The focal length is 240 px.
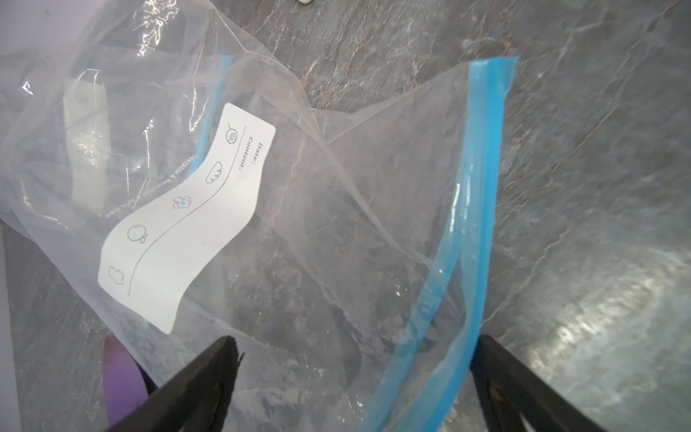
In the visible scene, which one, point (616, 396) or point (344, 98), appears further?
point (344, 98)

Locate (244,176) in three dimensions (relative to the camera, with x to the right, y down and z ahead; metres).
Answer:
(-0.085, -0.028, 0.198)

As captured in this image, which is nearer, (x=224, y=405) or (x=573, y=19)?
(x=224, y=405)

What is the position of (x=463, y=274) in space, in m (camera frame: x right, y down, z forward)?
(0.065, 0.033, 0.137)

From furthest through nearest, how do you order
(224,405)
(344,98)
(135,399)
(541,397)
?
(135,399)
(344,98)
(224,405)
(541,397)

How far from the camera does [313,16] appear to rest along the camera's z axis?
20.2 centimetres

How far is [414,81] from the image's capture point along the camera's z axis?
161 mm

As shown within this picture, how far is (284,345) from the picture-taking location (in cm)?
17.6

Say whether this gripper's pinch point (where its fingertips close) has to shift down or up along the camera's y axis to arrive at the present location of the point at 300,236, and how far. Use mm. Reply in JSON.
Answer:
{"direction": "up", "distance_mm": 35}

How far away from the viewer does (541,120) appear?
13.1cm

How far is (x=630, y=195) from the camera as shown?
0.114 metres

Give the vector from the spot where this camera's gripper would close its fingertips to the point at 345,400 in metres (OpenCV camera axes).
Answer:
(-0.002, 0.061, 0.059)

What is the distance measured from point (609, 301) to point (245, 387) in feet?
0.748

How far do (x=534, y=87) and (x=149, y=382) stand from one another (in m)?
0.373

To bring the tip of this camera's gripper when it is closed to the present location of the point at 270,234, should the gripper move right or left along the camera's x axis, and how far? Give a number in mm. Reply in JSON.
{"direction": "left", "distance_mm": 61}

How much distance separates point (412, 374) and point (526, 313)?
0.225 ft

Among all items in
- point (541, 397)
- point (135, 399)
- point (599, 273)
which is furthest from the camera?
point (135, 399)

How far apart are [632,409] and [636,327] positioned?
0.033 meters

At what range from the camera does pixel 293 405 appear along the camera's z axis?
16.9cm

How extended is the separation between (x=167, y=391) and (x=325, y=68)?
198mm

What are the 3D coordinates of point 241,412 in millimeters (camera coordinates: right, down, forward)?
(-81, 141, 182)

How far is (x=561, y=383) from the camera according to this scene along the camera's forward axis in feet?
0.380

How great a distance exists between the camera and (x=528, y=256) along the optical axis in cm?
12.7

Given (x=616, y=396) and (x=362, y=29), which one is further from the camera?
(x=362, y=29)

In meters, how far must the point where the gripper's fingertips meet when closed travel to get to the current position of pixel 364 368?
0.070

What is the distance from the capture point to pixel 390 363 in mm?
146

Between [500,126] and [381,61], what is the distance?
9.1cm
